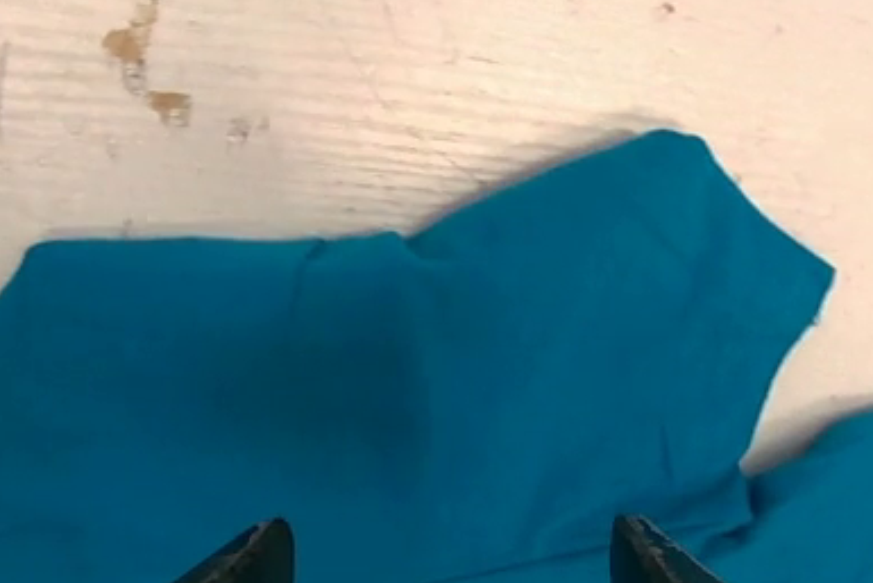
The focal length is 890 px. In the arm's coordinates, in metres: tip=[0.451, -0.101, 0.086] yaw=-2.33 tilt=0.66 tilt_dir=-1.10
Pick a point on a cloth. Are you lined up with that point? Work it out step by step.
Cloth: at (450, 400)
Going straight down, the gripper lands at: (393, 423)
Offset right in the picture ≈ 0.014 m
Offset up in the picture ≈ 0.005 m
Picture right, in the arm's axes = (cos(yaw), sin(yaw)) = (cos(-2.33), sin(-2.33)) = (-0.688, -0.725)
Picture up, in the arm's axes = (-sin(yaw), cos(yaw)) = (0.725, -0.688)
Move = offset right × picture right + offset up × picture up = 0.014 × (-0.688, -0.725) + 0.005 × (0.725, -0.688) = (-0.006, -0.014) m
Goal = tip + move = (0.451, -0.101) + (-0.006, -0.014) = (0.445, -0.115) m
Length of the move = √((-0.006)² + (-0.014)²) = 0.015 m
Lined up (within 0.02 m)? 0.015 < 0.02, so yes
